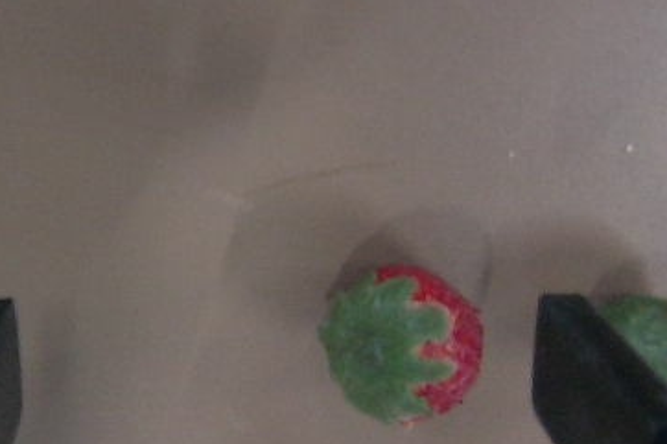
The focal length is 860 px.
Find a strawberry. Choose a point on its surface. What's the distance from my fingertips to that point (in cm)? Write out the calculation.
Where the fingertips would meet: at (273, 319), depth ≈ 15.9 cm
Strawberry: at (400, 334), depth ≈ 16.4 cm
Forward = object depth − fingertip depth = 16.4 − 15.9 = 0.5 cm
Right of the fingertips ≈ 2.4 cm
Down from the fingertips ≈ 0.4 cm
Distance = √(forward² + right² + down²) = √(0.5² + 2.4² + 0.4²) = 2.5 cm
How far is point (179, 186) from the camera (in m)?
0.17
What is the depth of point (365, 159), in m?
0.17
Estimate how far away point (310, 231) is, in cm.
18.1
